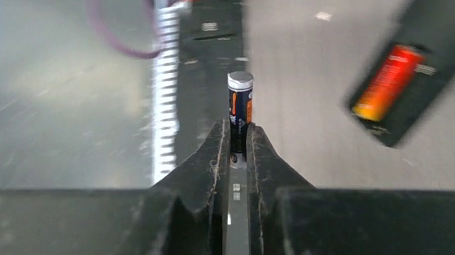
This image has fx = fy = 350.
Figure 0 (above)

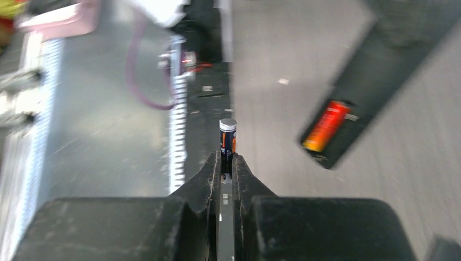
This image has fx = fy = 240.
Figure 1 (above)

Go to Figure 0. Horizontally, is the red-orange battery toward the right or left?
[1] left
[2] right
[2] right
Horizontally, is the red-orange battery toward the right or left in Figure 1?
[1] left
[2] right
[2] right
